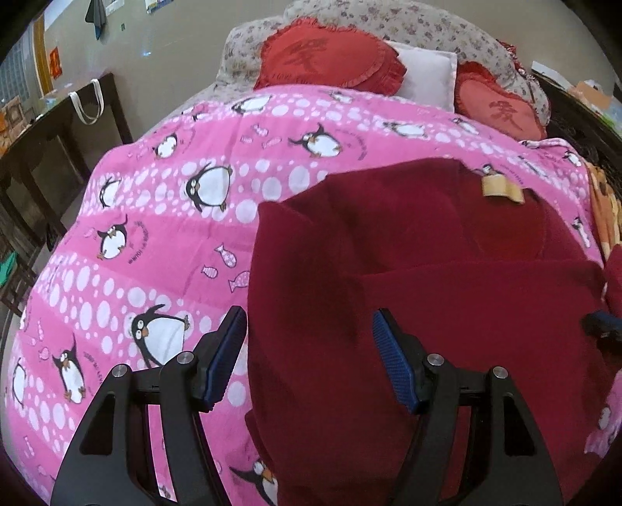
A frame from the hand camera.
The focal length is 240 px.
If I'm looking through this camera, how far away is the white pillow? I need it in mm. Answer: ~473 mm
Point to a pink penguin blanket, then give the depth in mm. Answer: column 175, row 218, 197 mm
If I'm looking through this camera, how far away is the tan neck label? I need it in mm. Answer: ~152 mm
